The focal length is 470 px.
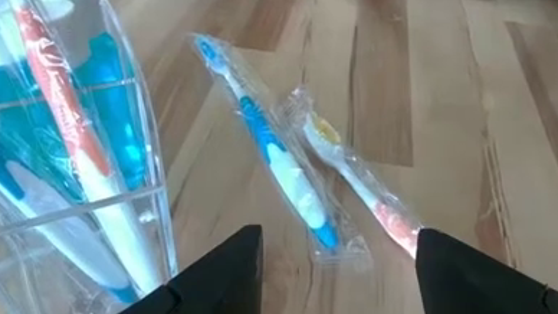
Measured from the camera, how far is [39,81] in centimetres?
16.3

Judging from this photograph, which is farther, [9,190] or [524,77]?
[524,77]

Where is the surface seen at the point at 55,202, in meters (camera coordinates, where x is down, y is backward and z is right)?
(0.016, -0.165, -0.078)

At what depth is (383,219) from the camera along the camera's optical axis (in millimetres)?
228

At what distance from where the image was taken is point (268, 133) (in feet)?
0.874

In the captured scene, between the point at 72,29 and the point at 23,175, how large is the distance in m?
0.058

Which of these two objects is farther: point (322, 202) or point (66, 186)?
point (322, 202)

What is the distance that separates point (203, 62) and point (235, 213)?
141mm

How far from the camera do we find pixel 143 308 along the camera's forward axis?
0.068 m

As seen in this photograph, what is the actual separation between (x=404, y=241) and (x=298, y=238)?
0.050m

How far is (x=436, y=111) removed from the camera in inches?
12.08

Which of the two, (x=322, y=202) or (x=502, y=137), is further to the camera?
(x=502, y=137)

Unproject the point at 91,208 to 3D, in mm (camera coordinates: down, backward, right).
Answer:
(18, -163, -65)

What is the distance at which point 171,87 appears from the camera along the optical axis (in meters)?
0.310

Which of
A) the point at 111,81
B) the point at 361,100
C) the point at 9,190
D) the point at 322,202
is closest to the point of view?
the point at 9,190

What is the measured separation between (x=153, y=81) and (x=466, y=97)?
21.5 cm

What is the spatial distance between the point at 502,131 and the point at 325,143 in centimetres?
12.6

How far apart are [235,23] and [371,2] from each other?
13.2cm

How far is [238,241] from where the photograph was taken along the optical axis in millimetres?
96

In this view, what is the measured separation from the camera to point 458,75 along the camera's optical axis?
0.342 meters

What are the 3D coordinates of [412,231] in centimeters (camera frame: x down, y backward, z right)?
(3.5, -21.9, 6.4)

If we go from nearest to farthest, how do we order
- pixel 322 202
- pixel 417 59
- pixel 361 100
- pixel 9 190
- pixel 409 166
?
1. pixel 9 190
2. pixel 322 202
3. pixel 409 166
4. pixel 361 100
5. pixel 417 59

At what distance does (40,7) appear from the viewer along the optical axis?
0.567 ft
